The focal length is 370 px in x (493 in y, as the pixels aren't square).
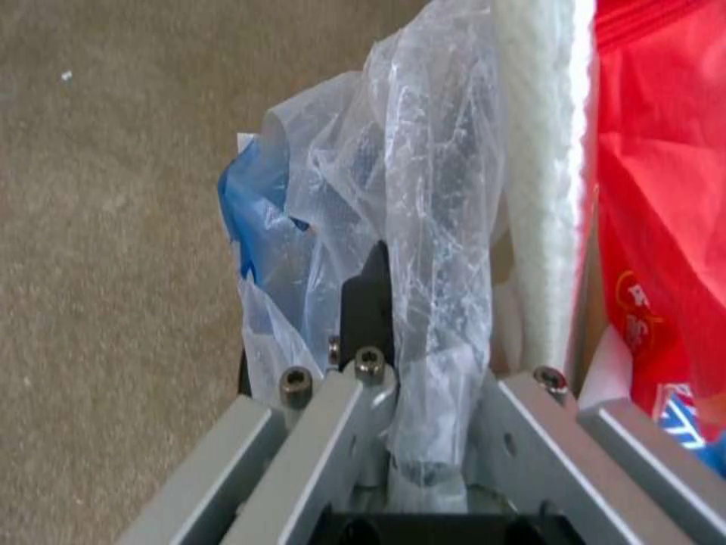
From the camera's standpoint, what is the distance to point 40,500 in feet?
1.091

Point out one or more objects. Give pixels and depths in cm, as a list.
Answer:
- crinkled bag [423, 190]: 10.5 cm

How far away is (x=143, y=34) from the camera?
0.540 m

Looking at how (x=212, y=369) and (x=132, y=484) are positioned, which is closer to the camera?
(x=132, y=484)

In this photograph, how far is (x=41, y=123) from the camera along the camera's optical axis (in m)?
0.447

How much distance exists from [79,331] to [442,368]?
429mm

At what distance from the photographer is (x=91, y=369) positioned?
375 mm

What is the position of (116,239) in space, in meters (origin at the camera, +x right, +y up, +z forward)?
(-0.287, 0.031, 0.426)

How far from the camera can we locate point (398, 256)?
104 mm

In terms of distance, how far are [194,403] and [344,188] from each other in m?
0.329

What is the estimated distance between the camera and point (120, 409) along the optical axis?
14.61 inches

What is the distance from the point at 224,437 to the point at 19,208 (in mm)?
492

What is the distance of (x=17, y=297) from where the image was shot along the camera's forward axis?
1.233ft

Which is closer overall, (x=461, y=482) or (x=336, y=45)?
(x=461, y=482)

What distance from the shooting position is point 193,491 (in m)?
0.065

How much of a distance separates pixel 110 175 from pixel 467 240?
494 millimetres

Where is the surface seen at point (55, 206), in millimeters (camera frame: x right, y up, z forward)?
(-352, 59, 418)

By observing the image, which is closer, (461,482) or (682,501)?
(682,501)
